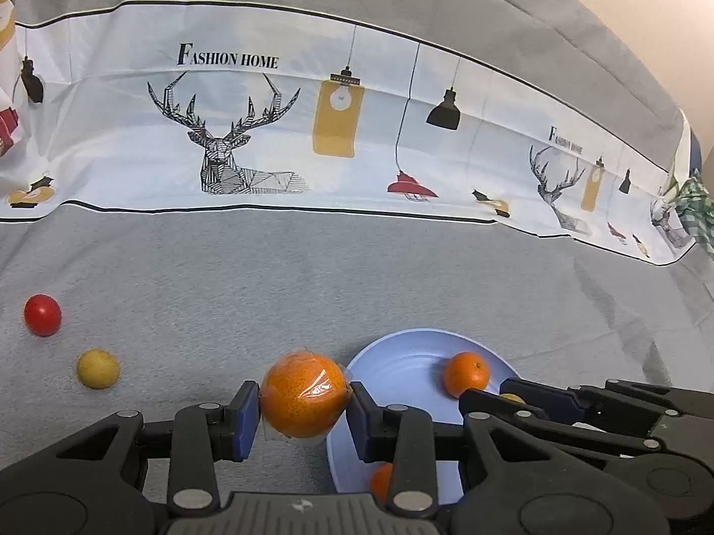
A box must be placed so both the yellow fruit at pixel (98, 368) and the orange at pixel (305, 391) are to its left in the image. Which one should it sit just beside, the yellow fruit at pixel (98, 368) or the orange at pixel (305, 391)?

The orange.

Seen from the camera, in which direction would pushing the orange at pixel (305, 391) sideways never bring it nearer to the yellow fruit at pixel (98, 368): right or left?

Right.

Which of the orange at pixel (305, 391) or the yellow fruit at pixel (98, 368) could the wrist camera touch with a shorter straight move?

The orange.

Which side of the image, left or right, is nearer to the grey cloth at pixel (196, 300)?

Left.

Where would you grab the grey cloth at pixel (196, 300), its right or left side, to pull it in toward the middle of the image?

Right.

